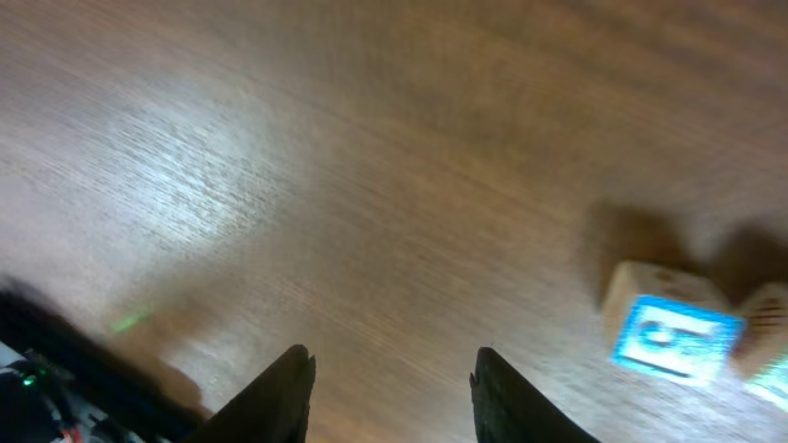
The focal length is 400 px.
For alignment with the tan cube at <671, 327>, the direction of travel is right.
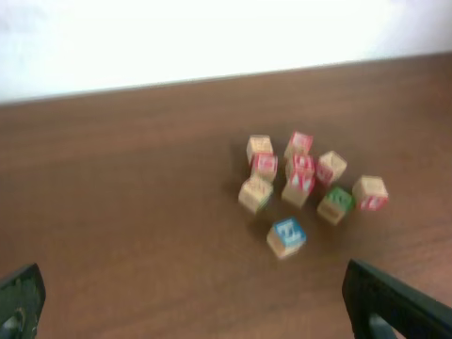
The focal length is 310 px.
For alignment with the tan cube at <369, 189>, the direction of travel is right.
